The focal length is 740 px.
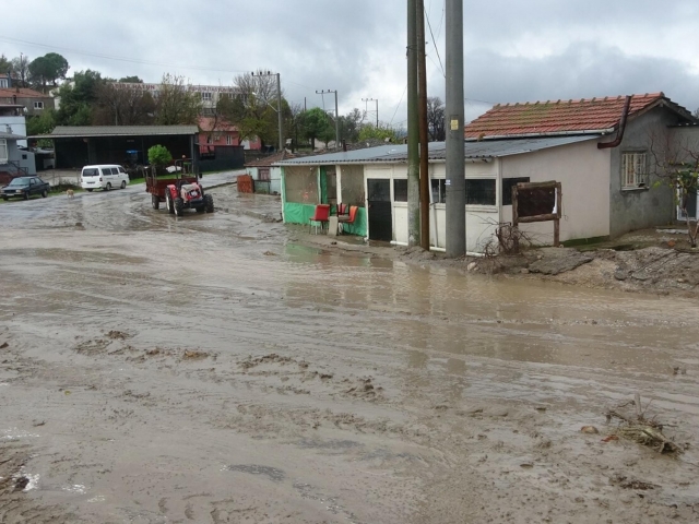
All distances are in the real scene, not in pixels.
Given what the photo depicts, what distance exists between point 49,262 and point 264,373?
36.5 feet

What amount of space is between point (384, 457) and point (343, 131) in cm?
7546

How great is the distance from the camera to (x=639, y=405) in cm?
574

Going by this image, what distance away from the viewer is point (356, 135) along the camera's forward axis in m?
78.9

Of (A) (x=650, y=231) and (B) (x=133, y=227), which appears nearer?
(A) (x=650, y=231)

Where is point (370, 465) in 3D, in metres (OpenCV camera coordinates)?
(0.14, 1.38, 5.04)

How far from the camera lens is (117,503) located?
455cm

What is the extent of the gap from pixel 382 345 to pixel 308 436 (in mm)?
2882

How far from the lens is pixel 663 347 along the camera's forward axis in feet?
26.1

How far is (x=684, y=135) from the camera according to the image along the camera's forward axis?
19.7 m

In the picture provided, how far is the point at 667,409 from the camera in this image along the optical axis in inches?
235

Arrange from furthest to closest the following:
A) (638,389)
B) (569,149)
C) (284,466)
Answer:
(569,149) → (638,389) → (284,466)

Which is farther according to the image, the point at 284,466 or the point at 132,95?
the point at 132,95

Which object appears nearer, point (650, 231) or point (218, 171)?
point (650, 231)

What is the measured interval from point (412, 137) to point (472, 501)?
13228 mm

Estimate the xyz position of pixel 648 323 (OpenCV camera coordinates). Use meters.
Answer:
(3.67, 0.76, 9.16)

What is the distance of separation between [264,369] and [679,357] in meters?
4.20

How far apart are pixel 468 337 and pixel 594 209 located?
10.2 metres

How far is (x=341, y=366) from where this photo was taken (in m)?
7.51

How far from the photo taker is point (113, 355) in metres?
8.13

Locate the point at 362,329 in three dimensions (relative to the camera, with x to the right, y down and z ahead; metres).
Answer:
(0.15, 0.83, 9.20)

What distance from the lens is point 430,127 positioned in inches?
2177

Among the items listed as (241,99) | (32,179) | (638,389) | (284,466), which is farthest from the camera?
(241,99)
